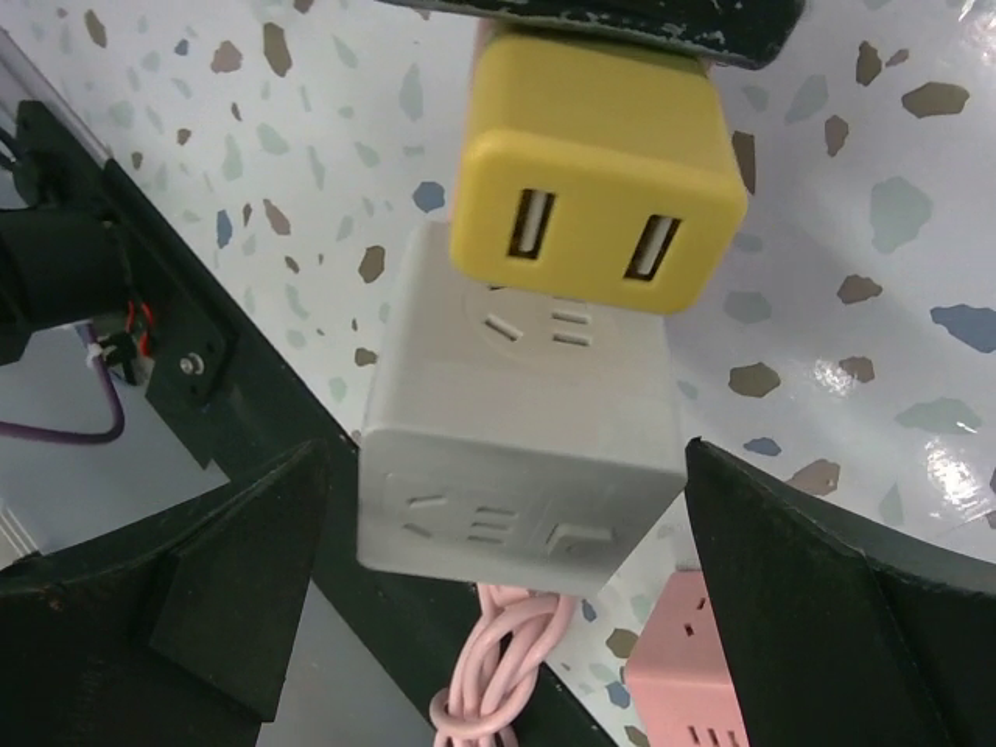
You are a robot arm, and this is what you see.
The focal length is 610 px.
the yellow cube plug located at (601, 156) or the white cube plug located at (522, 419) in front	yellow cube plug
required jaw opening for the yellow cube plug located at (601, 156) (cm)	3.8
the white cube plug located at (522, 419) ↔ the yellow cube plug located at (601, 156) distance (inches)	1.8
